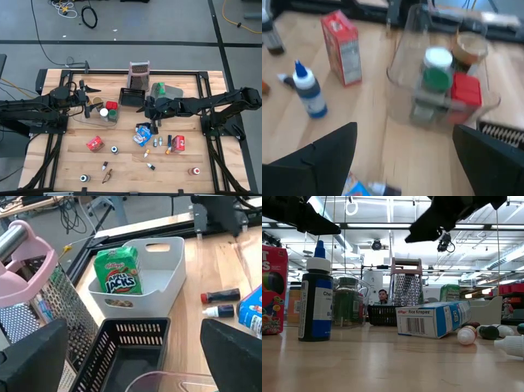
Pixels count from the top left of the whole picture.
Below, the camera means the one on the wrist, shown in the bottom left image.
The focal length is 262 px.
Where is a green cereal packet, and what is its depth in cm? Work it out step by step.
Location: (117, 271)
Opposite edges: (96, 274), (136, 269)
Size in the image = sqrt((136 - 96)^2 + (274 - 269)^2) = 40 px
Real size: about 7.5 cm
Distance = focal length * real size / size in the image = 262 * 7.5 / 40 = 49.1 cm
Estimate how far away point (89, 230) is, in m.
3.404
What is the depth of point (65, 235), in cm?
339.4
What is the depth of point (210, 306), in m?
0.461
